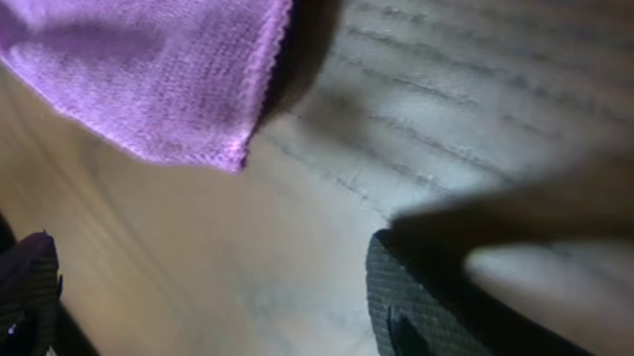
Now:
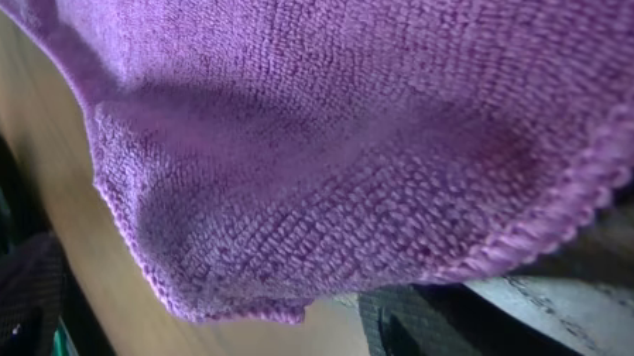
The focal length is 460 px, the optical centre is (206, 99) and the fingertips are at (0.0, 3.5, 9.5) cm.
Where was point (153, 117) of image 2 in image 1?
[62, 42]
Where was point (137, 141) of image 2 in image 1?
[57, 63]
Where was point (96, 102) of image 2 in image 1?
[10, 46]
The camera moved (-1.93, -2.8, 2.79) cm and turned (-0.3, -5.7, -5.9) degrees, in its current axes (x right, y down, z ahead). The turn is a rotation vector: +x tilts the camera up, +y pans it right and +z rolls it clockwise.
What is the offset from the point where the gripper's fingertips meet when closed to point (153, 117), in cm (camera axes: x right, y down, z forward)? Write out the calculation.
In image 1: (62, 42)
Lens distortion: small
Corrected for the turn = (62, 42) rotated by (0.3, 5.7, 5.9) degrees = (117, 29)
Parallax in y = 29 − 117 = -88 px
Pixels from centre = 29 − 99 = -70 px
Depth = (focal length × move down − pixels from centre × move ahead) ÷ parallax = (460 × (-2.8) − (-70) × 2.79) ÷ (-88) = (-1288 − (-195.3)) ÷ (-88) = -1092.7 ÷ (-88) = 12.4 cm
Right of the camera = (x − centre x) × depth ÷ focal length = (153 − 206) × 12.4 ÷ 460 = -1.4 cm
Down from the camera = (y − centre y) × depth ÷ focal length = (117 − 99) × 12.4 ÷ 460 = 0.5 cm
Offset = (right, down, depth) − fingertips = (-1.4, 0.5, 12.4) − (0.0, 3.5, 9.5) = (-1.4, -3.0, 2.9) cm
Would the fingertips close on that exact spot? no
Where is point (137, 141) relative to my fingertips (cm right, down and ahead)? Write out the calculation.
In image 1: (57, 63)
Lens distortion: small
Corrected for the turn = (57, 63) rotated by (0.3, 5.7, 5.9) degrees = (110, 49)
Parallax in y = 49 − 141 = -92 px
Pixels from centre = 49 − 99 = -50 px
Depth = (focal length × move down − pixels from centre × move ahead) ÷ parallax = (460 × (-2.8) − (-50) × 2.79) ÷ (-92) = (-1288 − (-139.5)) ÷ (-92) = -1148.5 ÷ (-92) = 12.5 cm
Right of the camera = (x − centre x) × depth ÷ focal length = (137 − 206) × 12.5 ÷ 460 = -1.9 cm
Down from the camera = (y − centre y) × depth ÷ focal length = (141 − 99) × 12.5 ÷ 460 = 1.1 cm
Offset = (right, down, depth) − fingertips = (-1.9, 1.1, 12.5) − (0.0, 3.5, 9.5) = (-1.9, -2.4, 3.0) cm
Would the fingertips close on that exact spot? no
